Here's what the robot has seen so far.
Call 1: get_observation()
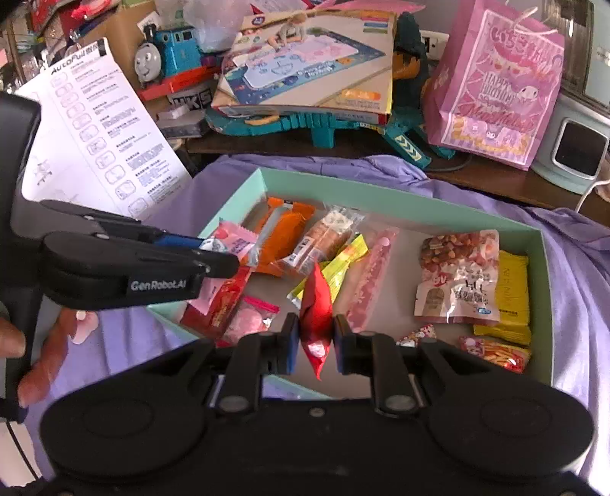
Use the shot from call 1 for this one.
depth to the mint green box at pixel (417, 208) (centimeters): 32
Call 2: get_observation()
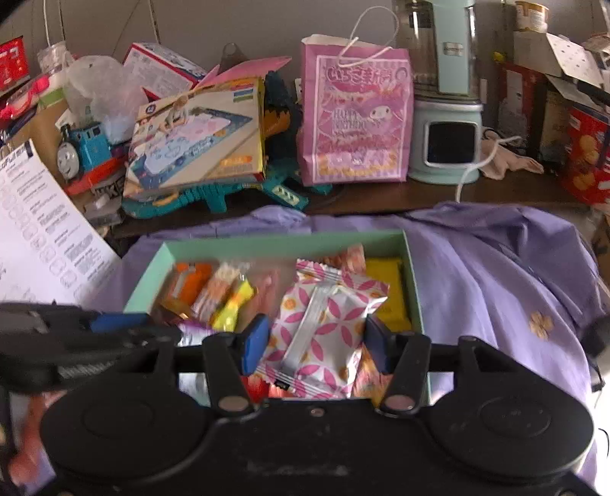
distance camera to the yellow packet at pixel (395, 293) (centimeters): 33
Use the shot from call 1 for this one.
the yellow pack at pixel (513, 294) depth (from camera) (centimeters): 25
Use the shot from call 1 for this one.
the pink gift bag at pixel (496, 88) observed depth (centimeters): 29
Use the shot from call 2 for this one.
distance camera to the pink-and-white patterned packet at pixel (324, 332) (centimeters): 14
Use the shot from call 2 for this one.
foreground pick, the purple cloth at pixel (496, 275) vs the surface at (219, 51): purple cloth at pixel (496, 275)
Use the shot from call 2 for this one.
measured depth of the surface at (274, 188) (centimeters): 52
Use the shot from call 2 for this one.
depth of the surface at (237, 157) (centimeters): 49
